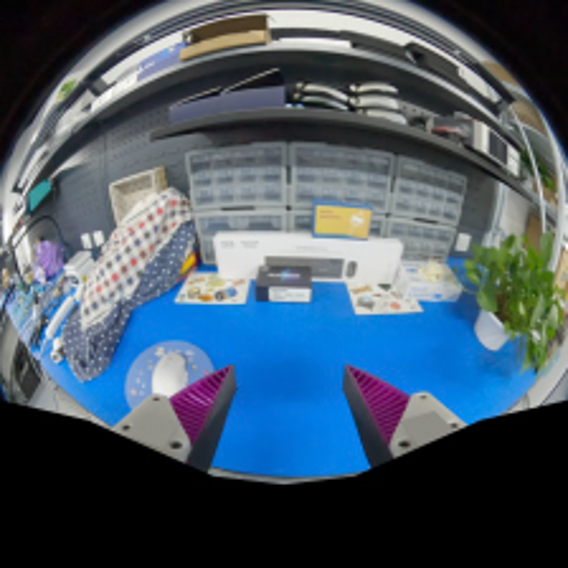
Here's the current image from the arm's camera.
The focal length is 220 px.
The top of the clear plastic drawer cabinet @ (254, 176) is 0.369 m above the table.
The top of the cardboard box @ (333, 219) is 0.231 m above the table.
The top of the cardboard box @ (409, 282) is 0.071 m above the table.
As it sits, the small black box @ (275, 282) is 0.054 m tall.
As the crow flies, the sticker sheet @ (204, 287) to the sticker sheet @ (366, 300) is 0.464 m.
